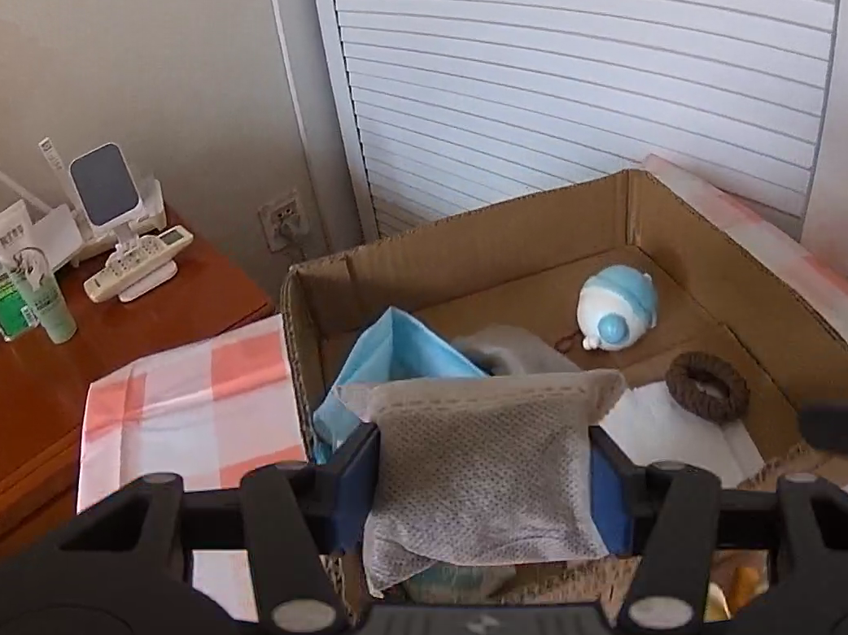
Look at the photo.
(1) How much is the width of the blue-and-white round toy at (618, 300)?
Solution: roughly 46 mm
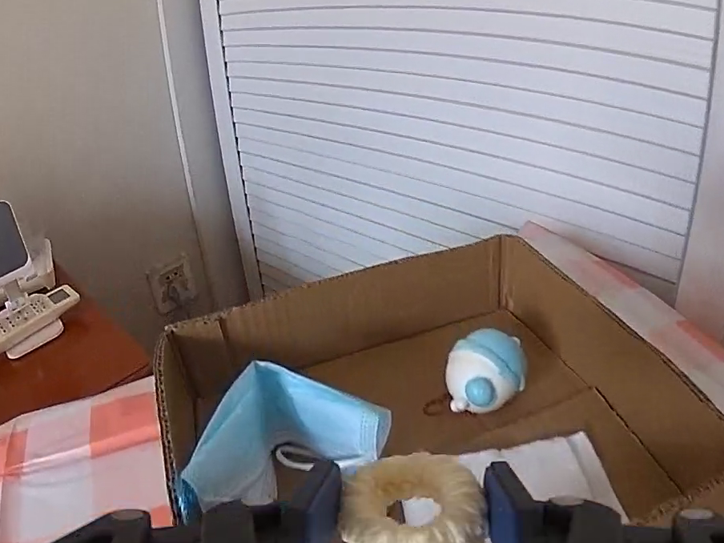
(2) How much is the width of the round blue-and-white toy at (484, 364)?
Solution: roughly 47 mm
